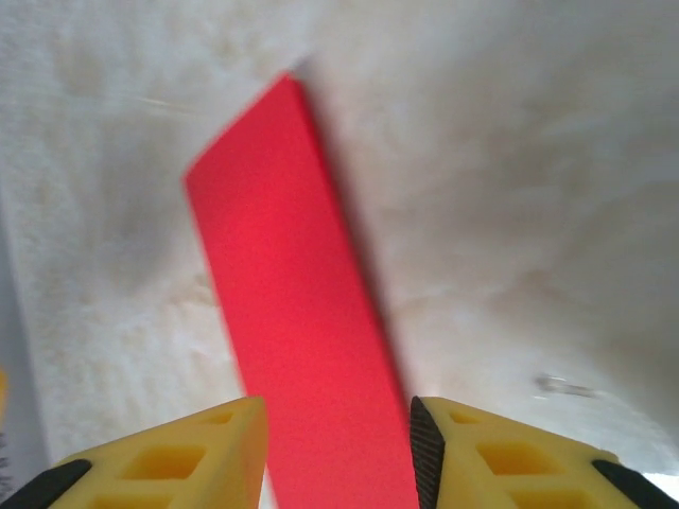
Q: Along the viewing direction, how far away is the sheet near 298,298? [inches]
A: It's roughly 6.4 in from the lens.
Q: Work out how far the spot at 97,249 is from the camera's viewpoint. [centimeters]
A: I'd say 33.5 cm.
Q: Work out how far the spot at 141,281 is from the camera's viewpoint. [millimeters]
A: Estimated at 282 mm.
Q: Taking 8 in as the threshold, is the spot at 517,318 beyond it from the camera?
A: No
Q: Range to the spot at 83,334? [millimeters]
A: Estimated at 387 mm.
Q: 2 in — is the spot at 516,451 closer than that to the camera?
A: No
